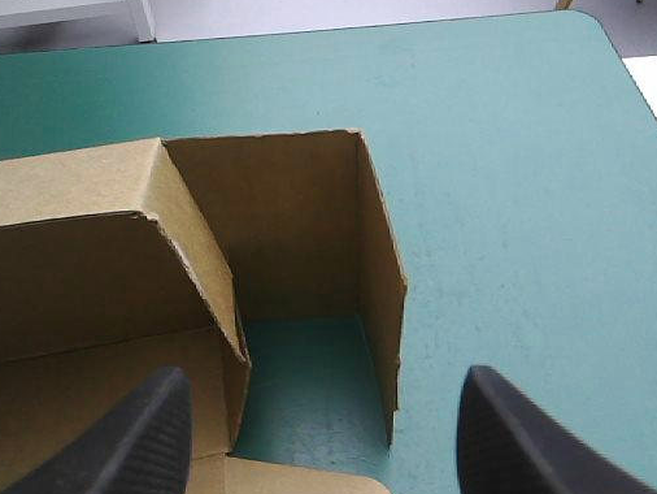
- Calculate the distance from the spot at pixel 269,330 to the spot at pixel 353,170. I need it in m. Reply in plain English.
- Somewhere around 0.159 meters.
- Calculate the distance from the spot at pixel 562,466 to the spot at pixel 265,185. I need it in m. Reply in plain English.
- Somewhere around 0.291 meters.
- Calculate the distance from the spot at pixel 557,109 to the spot at pixel 316,284. I need it in m. Reply in plain English.
- Somewhere around 0.322 meters.
- What's the distance to the spot at pixel 265,185 from the camera position in m? Reply in plain English.
- I'd estimate 0.361 meters.
- Estimate how far from the lens the spot at pixel 269,330 is. I need it in m. Reply in plain English.
- Maybe 0.467 meters.
- The spot at pixel 557,109 — depth in m? Reply in plain English.
- Close to 0.613 meters.
- 0.91 meters — is the spot at pixel 316,284 closer than that to the camera?
- yes
- Tell me how far into the scene the spot at pixel 562,466 sits, measured from the camera. I need it in m. Reply in plain English.
- Around 0.085 meters.
